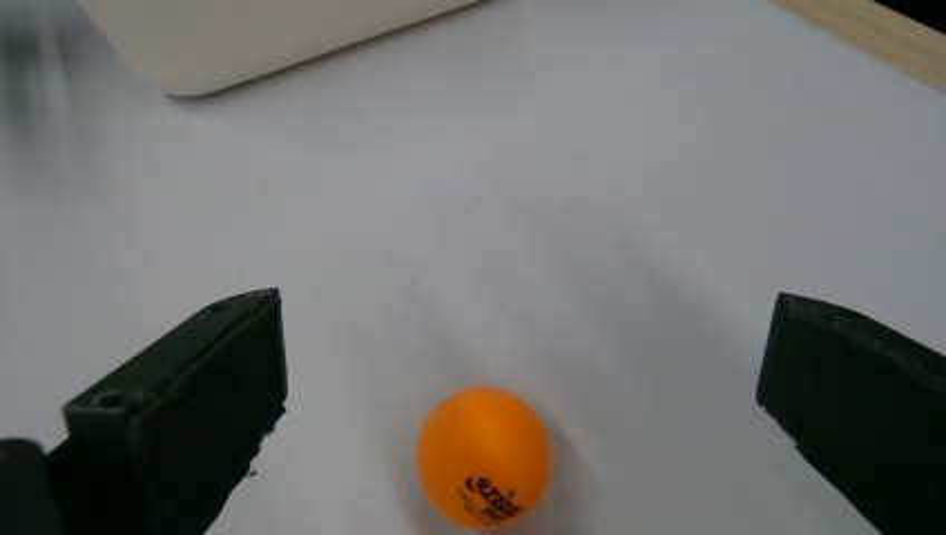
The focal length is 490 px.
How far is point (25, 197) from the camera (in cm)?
24.3
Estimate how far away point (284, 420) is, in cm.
17.3
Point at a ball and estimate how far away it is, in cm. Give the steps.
Pixel: (483, 458)
Endpoints: (416, 458), (549, 458)
Span in the image = 549 - 416 = 133 px
Real span ≈ 3.7 cm
Depth = focal length * real span / span in the image = 490 * 3.7 / 133 = 13.6 cm
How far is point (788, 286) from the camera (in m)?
0.186
